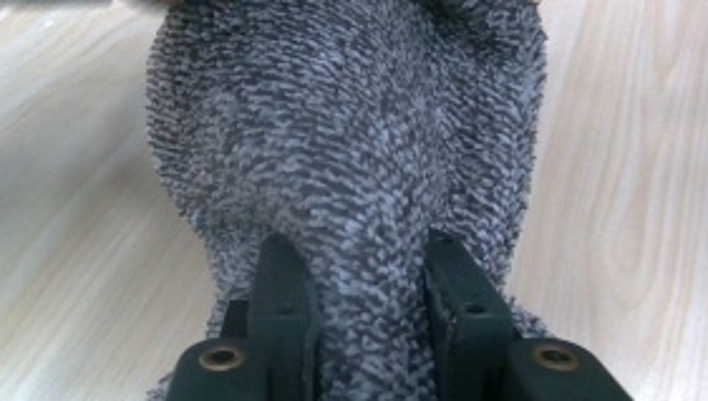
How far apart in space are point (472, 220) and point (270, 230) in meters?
0.04

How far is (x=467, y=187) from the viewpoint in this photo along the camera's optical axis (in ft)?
0.33

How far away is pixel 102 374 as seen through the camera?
0.12 m

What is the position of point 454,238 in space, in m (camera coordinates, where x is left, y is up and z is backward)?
(-0.016, -0.006, -0.092)

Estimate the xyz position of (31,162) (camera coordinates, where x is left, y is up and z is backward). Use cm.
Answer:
(9.3, 1.1, -15.0)

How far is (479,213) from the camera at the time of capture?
0.10m

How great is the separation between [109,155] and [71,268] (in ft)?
0.12

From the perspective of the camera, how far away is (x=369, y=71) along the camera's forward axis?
0.09 metres

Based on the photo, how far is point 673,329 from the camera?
179 mm

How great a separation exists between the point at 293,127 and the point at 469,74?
0.04 meters

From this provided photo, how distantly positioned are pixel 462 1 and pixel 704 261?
0.485 feet

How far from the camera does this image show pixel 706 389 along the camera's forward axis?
6.69 inches

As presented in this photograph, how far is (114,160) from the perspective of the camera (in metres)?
0.16

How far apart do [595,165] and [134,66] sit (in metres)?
0.17

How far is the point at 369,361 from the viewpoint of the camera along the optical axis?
0.228ft

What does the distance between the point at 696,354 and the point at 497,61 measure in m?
0.13

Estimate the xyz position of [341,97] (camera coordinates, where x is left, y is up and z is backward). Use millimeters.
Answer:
(2, 16, -88)

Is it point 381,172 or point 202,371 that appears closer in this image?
point 202,371

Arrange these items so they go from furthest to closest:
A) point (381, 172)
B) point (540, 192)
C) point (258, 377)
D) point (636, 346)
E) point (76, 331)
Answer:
1. point (540, 192)
2. point (636, 346)
3. point (76, 331)
4. point (381, 172)
5. point (258, 377)

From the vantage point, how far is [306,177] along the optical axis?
0.263 ft

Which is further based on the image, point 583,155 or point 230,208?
point 583,155

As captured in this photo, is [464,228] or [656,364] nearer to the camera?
[464,228]

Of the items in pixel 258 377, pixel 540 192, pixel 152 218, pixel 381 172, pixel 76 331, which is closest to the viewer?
pixel 258 377
